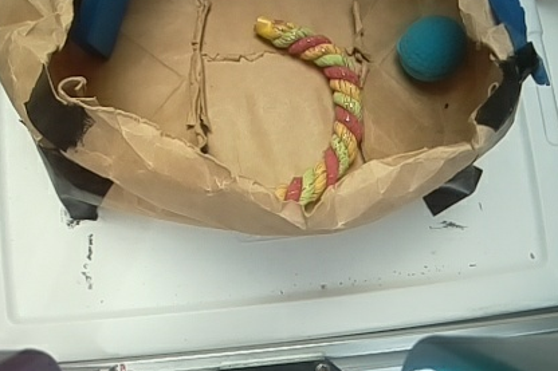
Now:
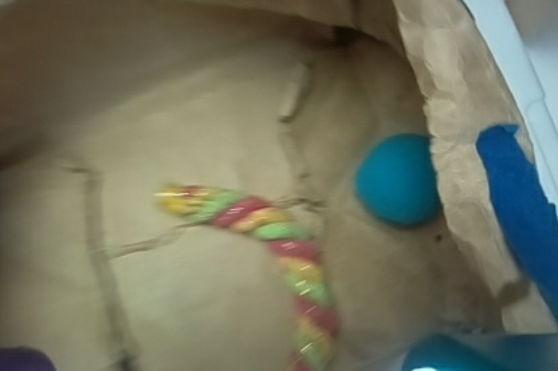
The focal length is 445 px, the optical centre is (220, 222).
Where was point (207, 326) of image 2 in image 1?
[264, 123]
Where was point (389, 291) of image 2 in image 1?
[403, 131]
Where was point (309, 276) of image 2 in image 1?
[350, 95]
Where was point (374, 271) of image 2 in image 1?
[395, 115]
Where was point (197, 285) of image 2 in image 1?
[264, 94]
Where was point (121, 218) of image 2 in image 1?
[220, 36]
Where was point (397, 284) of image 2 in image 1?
[410, 128]
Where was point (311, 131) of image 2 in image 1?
[371, 10]
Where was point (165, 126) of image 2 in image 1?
out of view
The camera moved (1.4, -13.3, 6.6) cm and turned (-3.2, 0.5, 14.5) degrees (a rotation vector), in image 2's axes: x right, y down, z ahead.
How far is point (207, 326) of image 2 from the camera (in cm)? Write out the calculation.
Same point in image 1: (264, 123)
Lens distortion: small
Without the rotation = (264, 123) rotated by (3.2, -0.5, -14.5) degrees = (231, 89)
Shift in y = 89 - 326 = -237 px
Pixels from centre = 89 - 222 = -133 px
Depth = (focal length * move down - pixels from centre * move ahead) / shift = (445 * (-13.3) - (-133) * 6.6) / (-237) = (-5918.5 - (-877.8)) / (-237) = -5040.7 / (-237) = 21.3 cm
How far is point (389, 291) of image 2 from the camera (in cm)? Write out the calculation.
Same point in image 1: (403, 131)
Lens distortion: small
Without the rotation = (403, 131) rotated by (3.2, -0.5, -14.5) degrees = (369, 62)
Shift in y = 62 - 291 = -229 px
Pixels from centre = 62 - 222 = -160 px
Depth = (focal length * move down - pixels from centre * move ahead) / shift = (445 * (-13.3) - (-160) * 6.6) / (-229) = (-5918.5 - (-1056)) / (-229) = -4862.5 / (-229) = 21.2 cm
